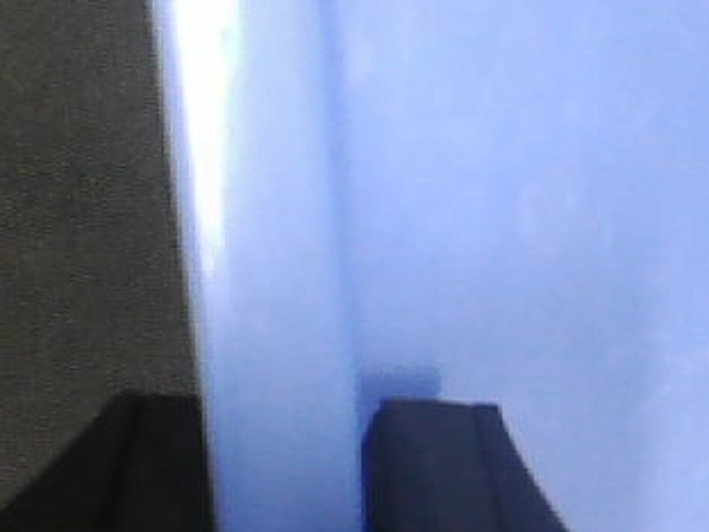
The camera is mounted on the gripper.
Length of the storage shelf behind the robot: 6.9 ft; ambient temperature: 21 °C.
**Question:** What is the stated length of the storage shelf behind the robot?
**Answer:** It is 6.9 ft.

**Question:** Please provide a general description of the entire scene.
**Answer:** A smooth, light blue object with a raised band along its left side fills most of the view, and a bright reflection shines near the top of that band. A dark grey or brownish surface is visible to the left. Two black gripper fingers appear at the bottom, one on either side of the band.

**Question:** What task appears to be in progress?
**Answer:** The gripper appears to be positioned to grasp the edge of the light blue object.

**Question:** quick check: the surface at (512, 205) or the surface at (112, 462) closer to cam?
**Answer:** the surface at (112, 462)

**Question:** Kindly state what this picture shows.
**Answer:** The picture shows a blurry close-up of a light blue object whose raised edge lies between two black gripper fingers, with a dark surface to the left.

